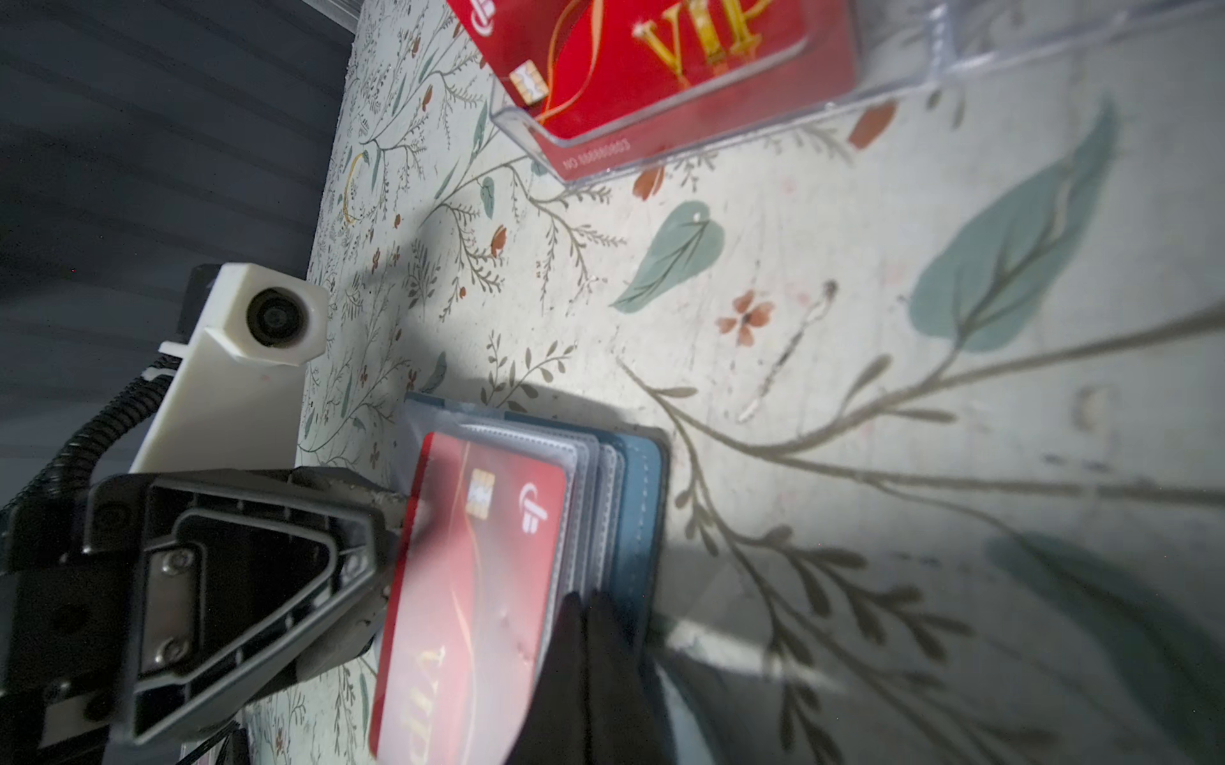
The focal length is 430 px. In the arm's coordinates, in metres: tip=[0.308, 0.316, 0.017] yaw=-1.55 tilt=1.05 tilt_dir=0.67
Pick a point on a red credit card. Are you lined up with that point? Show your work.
Red credit card: pixel (474, 572)
Spot straight below the gripper: (615, 611)
Offset right in the image: about -0.030 m
Offset up in the image: about 0.008 m
Image right, in the arm's axes = (cos(yaw), sin(yaw)) = (cos(-1.55), sin(-1.55)) = (0.021, -1.000)
Image up, in the arm's axes = (-sin(yaw), cos(yaw)) = (1.000, 0.021)
Move = offset right * image right + offset up * image up = -0.030 * (0.021, -1.000) + 0.008 * (1.000, 0.021) = (0.007, 0.030) m
Goal = tip + move = (0.308, 0.316) + (0.007, 0.030) = (0.315, 0.346) m
Distance to move = sqrt(0.007^2 + 0.030^2) = 0.031 m
Lined up (within 0.02 m)? 0.031 >= 0.02, so no
